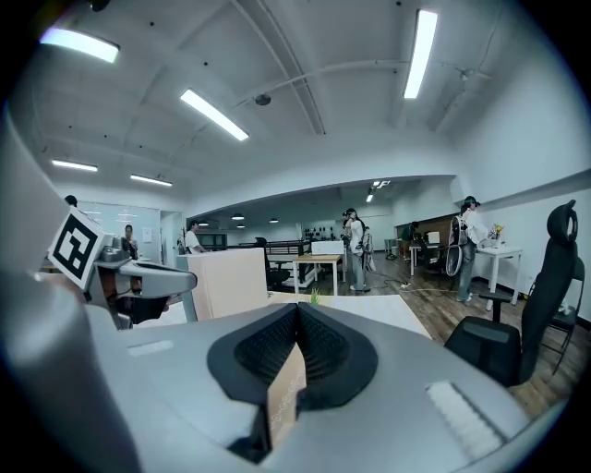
(1) Which has the larger depth value, the spot at pixel <373, 166> or the spot at pixel <285, 214>?
Solution: The spot at pixel <285, 214> is further away.
(2) distance from camera to the spot at pixel <352, 177>? Report lengths in metres.
Solution: 2.50 m from the camera.
(3) Tell me the distance between the camera and the spot at pixel <258, 206>. Report lengths in metres.
Solution: It's roughly 5.52 m from the lens.
(4) What distance separates the spot at pixel <352, 177> from the spot at pixel <258, 206>? Report lengths in metres.
Solution: Looks like 4.05 m.
(5) How far would I have to move to get from the spot at pixel <297, 187> to the spot at pixel <186, 211> in a straight line? Report lengths in metres.
Solution: The distance is about 4.52 m.
